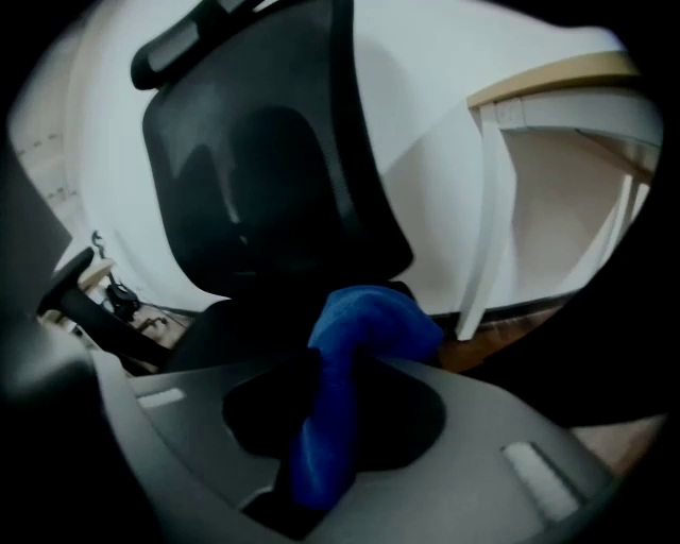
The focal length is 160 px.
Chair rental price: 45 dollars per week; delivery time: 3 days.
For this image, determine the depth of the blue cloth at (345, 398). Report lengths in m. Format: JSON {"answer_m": 0.083}
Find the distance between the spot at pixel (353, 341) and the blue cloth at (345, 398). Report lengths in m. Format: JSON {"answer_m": 0.037}
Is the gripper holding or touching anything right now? It seems to be holding or touching a soft blue item that looks like cloth.
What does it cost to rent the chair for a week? Renting the chair costs 45 dollars per week.
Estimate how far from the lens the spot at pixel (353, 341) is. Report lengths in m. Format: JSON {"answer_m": 0.096}
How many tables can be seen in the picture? One table
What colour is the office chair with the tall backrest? The office chair is black.
